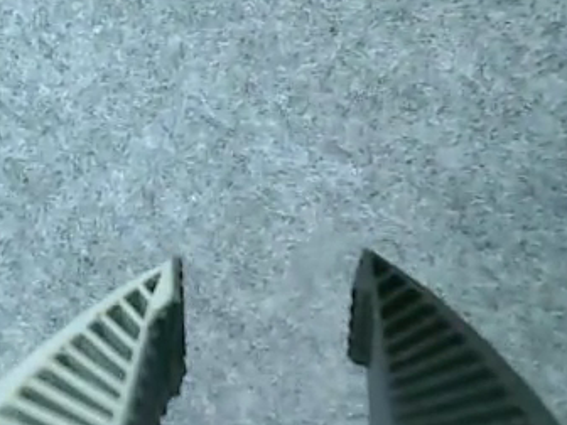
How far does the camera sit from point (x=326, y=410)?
The depth of point (x=326, y=410) is 22.9 cm.
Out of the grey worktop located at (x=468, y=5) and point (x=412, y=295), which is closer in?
Looking at the grey worktop located at (x=468, y=5) and point (x=412, y=295), what sits nearer the lens is point (x=412, y=295).
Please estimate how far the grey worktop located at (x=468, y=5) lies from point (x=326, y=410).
Point (x=326, y=410) lies at a distance from the grey worktop located at (x=468, y=5) of about 12.4 cm.
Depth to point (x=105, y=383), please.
The estimated depth of point (x=105, y=383) from the camera is 10.0 cm.
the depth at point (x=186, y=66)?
Looking through the camera, point (x=186, y=66) is about 23.7 cm away.
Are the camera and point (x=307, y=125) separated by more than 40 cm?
No
